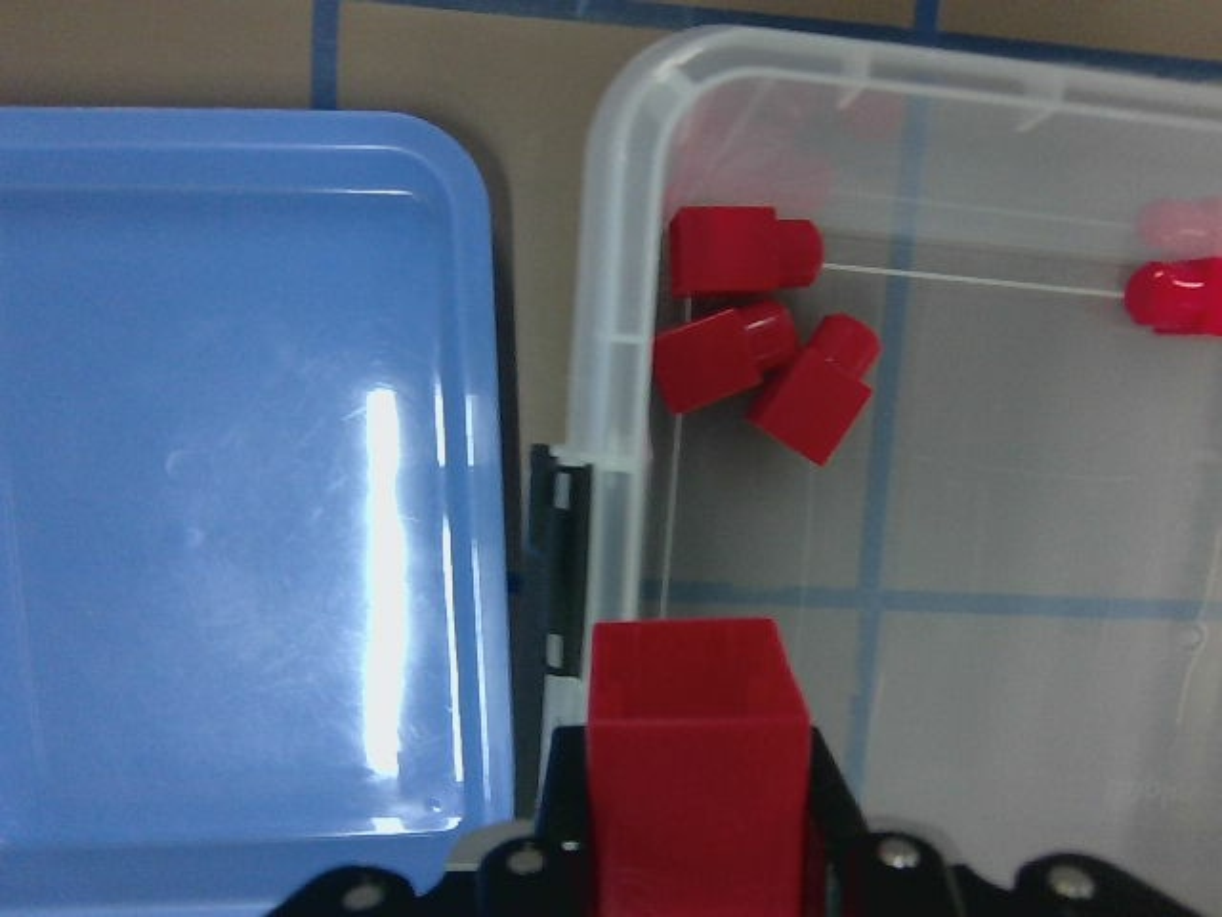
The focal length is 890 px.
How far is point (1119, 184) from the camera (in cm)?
28.3
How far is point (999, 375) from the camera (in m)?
0.38
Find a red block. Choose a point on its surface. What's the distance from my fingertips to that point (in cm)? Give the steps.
Where the fingertips would meet: pixel (684, 779), depth ≈ 16.0 cm
Red block: pixel (697, 734), depth ≈ 12.2 cm
Forward = object depth − fingertip depth = 12.2 − 16.0 = -3.8 cm
Right of the fingertips ≈ -0.1 cm
Down from the fingertips ≈ -2.0 cm
Distance = √(forward² + right² + down²) = √((-3.8)² + (-0.1)² + (-2.0)²) = 4.3 cm
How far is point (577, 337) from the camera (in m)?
0.21
